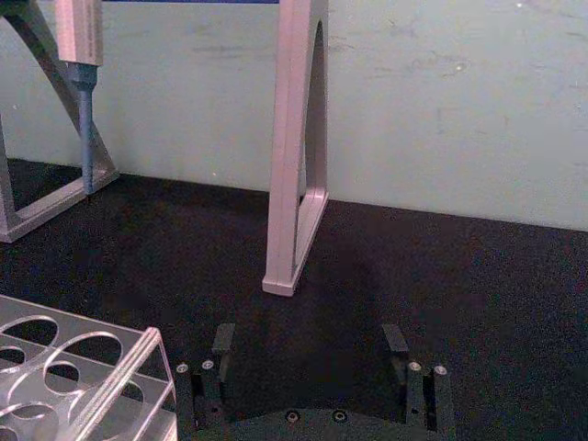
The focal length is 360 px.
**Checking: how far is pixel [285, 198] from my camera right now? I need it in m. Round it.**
approx. 0.26 metres

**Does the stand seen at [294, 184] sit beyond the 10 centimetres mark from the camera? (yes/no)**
yes

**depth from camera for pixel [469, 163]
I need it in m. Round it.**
approx. 0.37 metres

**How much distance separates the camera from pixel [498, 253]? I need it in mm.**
approx. 337 millimetres

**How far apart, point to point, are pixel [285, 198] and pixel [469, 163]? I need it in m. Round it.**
approx. 0.22 metres

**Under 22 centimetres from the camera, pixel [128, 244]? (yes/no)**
no

